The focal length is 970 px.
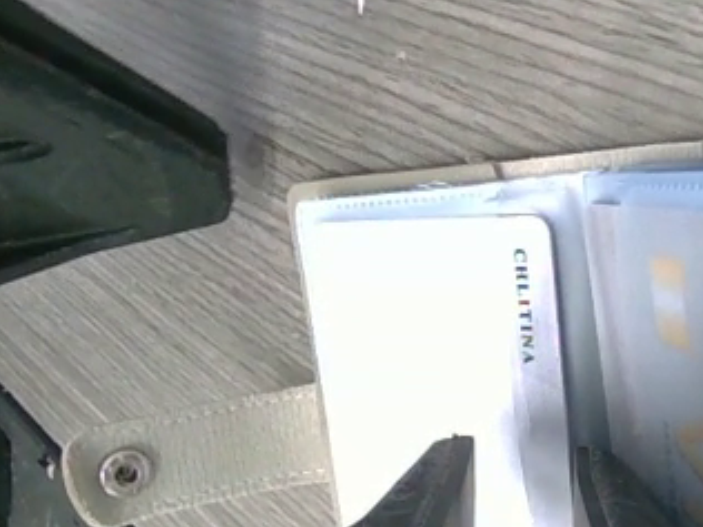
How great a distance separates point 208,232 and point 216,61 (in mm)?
40

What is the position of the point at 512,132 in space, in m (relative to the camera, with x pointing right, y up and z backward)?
(0.026, 0.021, -0.154)

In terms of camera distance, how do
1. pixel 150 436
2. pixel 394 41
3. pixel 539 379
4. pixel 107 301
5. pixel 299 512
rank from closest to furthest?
pixel 539 379, pixel 394 41, pixel 150 436, pixel 299 512, pixel 107 301

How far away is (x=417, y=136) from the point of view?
172mm

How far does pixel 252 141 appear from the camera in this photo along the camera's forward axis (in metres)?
0.214

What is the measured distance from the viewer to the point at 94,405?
1.014ft

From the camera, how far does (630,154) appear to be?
135mm

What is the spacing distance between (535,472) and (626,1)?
71 mm

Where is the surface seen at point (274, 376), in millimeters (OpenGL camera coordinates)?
(-16, -26, -224)

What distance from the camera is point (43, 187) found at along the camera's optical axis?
0.630 ft

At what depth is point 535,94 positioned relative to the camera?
149 mm

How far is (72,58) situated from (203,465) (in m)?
0.080

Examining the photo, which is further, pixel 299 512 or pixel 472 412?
pixel 299 512

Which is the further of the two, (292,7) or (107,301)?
(107,301)

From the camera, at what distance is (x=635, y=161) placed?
5.28 inches

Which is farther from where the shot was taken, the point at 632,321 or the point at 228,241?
the point at 228,241

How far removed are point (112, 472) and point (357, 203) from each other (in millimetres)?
72

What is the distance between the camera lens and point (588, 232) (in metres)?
0.129

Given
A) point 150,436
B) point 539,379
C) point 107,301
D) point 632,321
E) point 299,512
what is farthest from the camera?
point 107,301

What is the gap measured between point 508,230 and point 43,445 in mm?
252

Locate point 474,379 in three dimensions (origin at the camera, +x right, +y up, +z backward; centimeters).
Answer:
(2.0, -1.9, -15.3)

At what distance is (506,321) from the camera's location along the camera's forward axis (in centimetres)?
14.5
